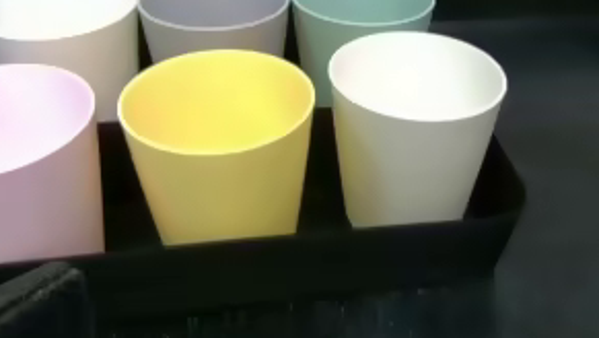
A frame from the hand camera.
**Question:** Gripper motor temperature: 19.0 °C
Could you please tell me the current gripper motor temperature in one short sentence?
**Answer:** The gripper motor temperature is 19.0 °C.

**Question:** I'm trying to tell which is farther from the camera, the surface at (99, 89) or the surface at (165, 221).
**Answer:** the surface at (99, 89)

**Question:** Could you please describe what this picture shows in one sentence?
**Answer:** Several pastel-coloured cups stand in two rows in a black tray on a dark surface.

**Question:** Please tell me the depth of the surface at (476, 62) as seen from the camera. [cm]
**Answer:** 28.6 cm

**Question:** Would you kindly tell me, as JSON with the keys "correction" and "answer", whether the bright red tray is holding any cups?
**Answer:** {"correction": "The tray is black, not bright red.", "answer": "Yes, the black tray is holding cups."}

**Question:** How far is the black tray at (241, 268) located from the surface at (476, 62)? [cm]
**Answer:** 13.2 cm

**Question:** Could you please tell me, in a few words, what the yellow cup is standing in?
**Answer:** In the black tray.

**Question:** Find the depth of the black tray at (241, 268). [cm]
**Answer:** 26.6 cm

